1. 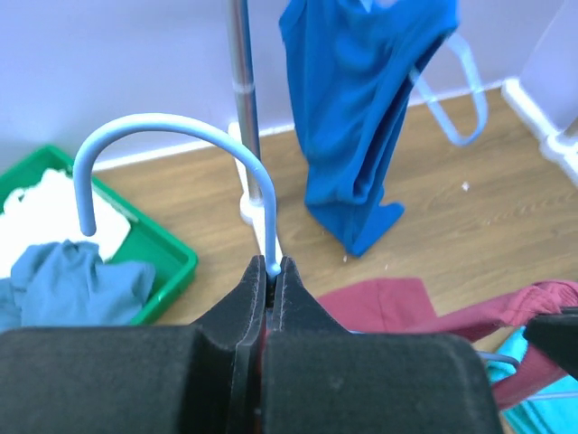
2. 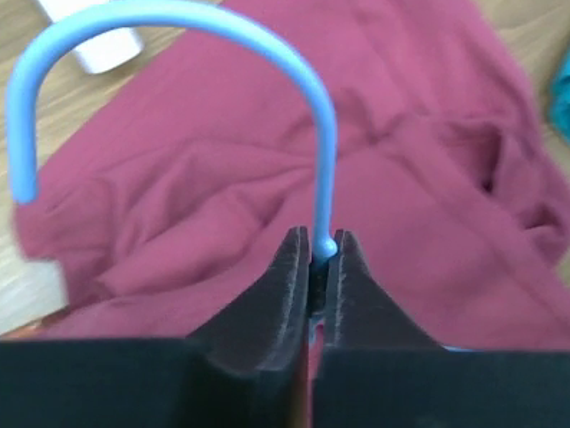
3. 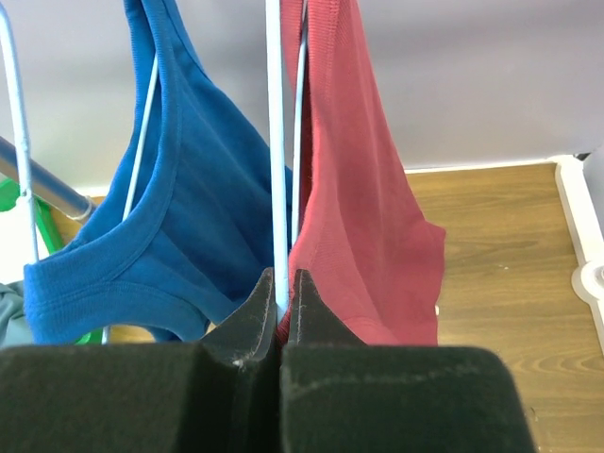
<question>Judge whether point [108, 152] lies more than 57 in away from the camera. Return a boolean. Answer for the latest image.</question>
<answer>false</answer>
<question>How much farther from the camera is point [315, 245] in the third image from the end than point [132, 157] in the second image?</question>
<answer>10.2 in</answer>
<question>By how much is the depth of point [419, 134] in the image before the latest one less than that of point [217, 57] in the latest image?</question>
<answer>3.9 in</answer>
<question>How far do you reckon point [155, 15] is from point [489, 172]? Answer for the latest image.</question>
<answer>20.2 in</answer>
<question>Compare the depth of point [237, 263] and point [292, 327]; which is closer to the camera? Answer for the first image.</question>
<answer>point [292, 327]</answer>
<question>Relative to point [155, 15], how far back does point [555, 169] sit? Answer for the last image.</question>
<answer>11.9 in</answer>
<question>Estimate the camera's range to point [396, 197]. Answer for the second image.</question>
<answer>12.2 in</answer>
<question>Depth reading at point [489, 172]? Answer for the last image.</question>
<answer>22.9 in</answer>
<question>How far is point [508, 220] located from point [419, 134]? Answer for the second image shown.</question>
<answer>2.8 in</answer>
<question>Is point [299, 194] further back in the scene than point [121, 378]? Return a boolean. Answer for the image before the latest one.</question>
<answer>true</answer>
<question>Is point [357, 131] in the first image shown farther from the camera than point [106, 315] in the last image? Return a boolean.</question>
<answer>true</answer>
